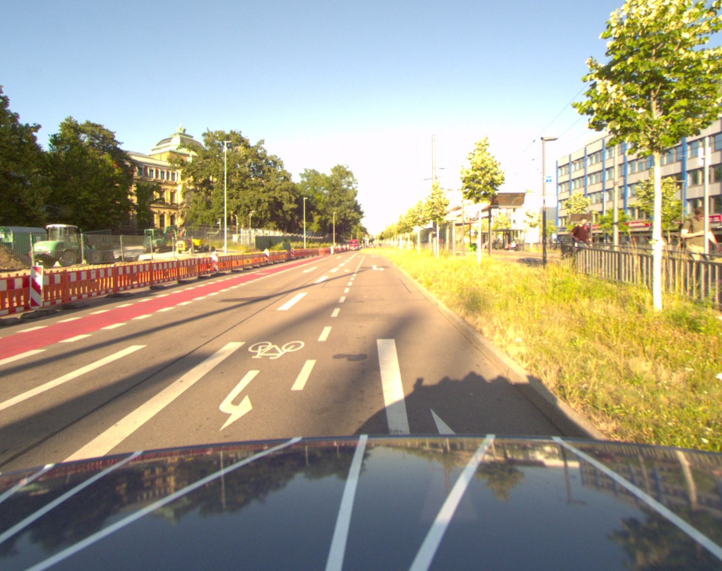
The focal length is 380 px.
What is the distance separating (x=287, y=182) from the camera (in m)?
69.1

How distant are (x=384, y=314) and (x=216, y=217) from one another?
70.3 metres

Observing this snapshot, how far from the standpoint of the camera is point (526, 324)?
22.2 feet

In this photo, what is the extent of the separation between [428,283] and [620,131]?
720cm

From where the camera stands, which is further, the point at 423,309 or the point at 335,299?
the point at 335,299

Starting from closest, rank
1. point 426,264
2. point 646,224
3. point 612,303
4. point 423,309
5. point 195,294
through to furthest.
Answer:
point 612,303
point 423,309
point 195,294
point 426,264
point 646,224

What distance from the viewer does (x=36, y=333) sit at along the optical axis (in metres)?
8.25

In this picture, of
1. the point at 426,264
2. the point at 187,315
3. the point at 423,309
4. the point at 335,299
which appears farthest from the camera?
the point at 426,264

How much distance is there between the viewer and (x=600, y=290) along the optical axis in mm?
8320

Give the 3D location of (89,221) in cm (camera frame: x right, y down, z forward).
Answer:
(-3029, -720, 4163)

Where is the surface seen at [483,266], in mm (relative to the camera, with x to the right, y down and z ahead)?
(5023, -814, 15286)

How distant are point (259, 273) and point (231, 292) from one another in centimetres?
905

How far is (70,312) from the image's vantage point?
1069cm

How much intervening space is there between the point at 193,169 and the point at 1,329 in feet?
212

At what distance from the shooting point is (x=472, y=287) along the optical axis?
11.9 meters

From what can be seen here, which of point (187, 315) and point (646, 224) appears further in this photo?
point (646, 224)

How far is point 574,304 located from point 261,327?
21.1 feet

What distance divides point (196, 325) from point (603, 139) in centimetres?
855

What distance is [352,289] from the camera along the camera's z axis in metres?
13.5

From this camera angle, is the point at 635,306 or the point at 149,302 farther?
the point at 149,302

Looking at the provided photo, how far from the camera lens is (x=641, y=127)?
538 cm

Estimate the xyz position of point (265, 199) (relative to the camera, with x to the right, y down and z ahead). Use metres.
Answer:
(-16.78, -15.19, 64.75)

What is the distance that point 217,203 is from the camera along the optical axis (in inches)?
2535
